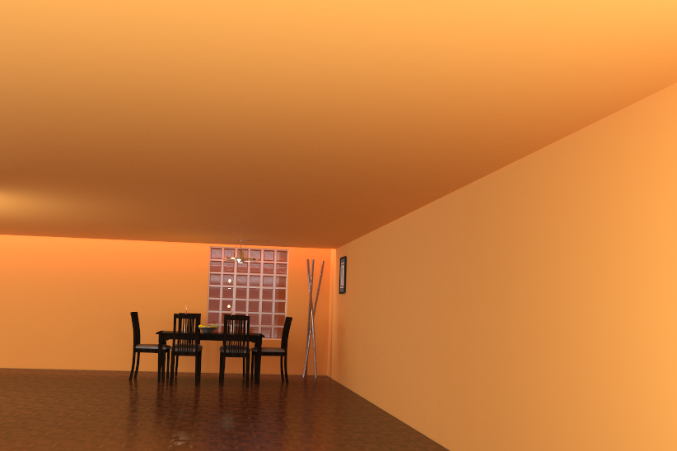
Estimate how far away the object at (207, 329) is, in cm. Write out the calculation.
Edge pixels: (199, 329), (218, 329)
Physical size ~ 23.4 cm
Apparent size = 218 - 199 = 19 px
Focal length ~ 730 px
Depth = focal length * physical size / apparent size = 730 * 23.4 / 19 = 899.1 cm
